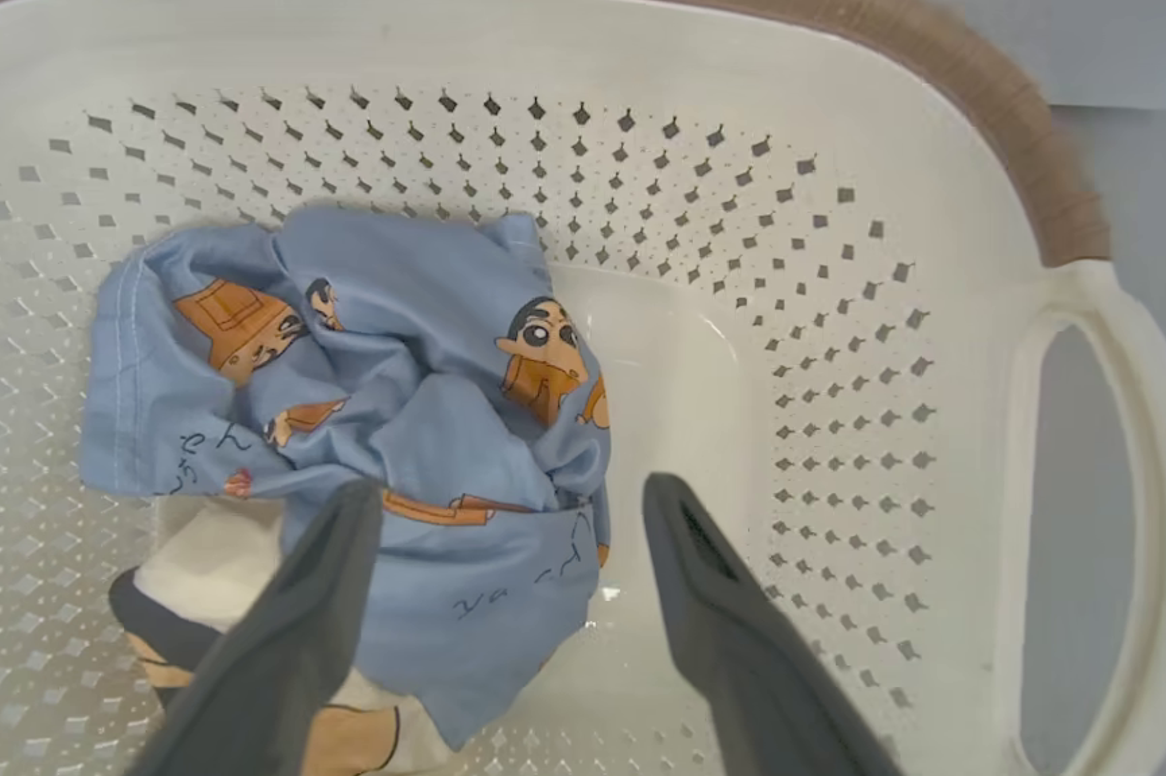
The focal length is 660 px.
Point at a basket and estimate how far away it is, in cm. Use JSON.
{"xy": [782, 158], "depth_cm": 16.8}
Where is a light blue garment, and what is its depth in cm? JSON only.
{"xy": [458, 364], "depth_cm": 19.9}
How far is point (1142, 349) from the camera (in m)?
0.108
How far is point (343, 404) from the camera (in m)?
0.194
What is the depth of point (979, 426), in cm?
14.1
